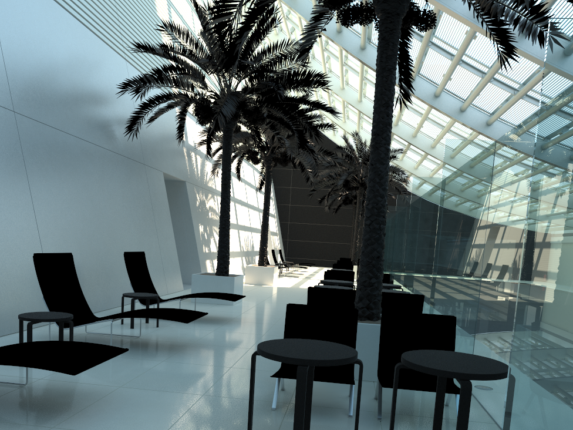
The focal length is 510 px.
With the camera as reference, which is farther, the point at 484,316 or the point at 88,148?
the point at 88,148

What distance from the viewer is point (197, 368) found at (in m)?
5.62

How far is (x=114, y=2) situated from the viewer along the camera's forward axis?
44.1 ft

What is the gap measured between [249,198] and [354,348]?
22.2 m

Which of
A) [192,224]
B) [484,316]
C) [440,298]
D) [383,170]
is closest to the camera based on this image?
[484,316]

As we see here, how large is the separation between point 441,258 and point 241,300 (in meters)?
7.55

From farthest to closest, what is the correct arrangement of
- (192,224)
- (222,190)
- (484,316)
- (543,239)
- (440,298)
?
(192,224) > (222,190) > (440,298) > (484,316) > (543,239)

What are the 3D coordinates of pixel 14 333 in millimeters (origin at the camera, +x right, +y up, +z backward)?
(-3763, -1626, -6906)

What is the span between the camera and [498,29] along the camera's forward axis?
7.46 meters

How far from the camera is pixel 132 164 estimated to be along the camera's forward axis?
1245 cm

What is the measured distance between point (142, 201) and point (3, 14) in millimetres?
4877

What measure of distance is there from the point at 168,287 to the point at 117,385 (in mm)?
8423

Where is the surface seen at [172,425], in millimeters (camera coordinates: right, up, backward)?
(-894, -1626, -3780)

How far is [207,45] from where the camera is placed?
42.3 feet

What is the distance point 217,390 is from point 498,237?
3.09 meters

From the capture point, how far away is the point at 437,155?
23454 mm

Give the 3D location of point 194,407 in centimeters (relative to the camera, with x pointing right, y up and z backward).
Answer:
(-80, -166, -423)

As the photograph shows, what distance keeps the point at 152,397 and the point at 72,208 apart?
226 inches

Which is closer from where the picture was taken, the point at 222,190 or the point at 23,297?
the point at 23,297

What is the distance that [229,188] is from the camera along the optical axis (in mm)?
12320

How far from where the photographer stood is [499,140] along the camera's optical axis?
536cm

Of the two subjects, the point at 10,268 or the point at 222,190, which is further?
the point at 222,190

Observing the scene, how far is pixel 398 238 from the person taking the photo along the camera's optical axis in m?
11.1
